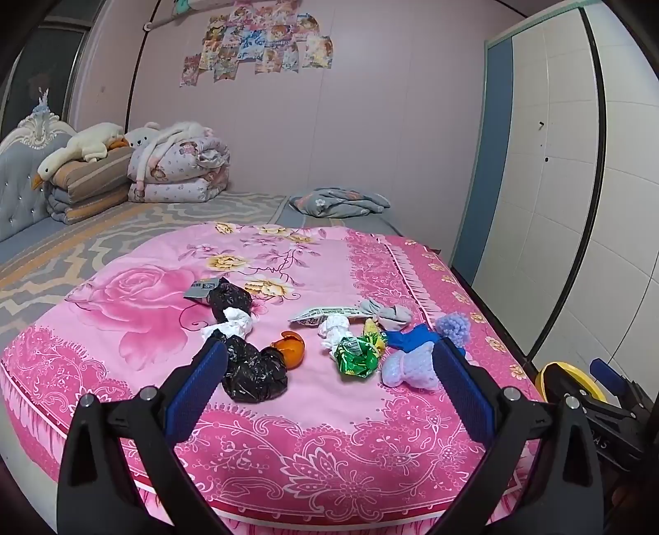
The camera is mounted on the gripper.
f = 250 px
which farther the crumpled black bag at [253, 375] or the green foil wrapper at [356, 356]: green foil wrapper
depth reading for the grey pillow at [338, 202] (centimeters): 128.3
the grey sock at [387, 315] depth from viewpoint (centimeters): 40.8
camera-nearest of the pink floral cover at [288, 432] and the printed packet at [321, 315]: pink floral cover
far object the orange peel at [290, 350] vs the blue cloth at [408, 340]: blue cloth
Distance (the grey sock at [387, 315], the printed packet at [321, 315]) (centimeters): 11.1
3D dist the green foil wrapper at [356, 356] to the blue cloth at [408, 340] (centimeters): 10.5
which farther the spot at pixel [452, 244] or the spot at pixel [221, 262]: spot at pixel [452, 244]
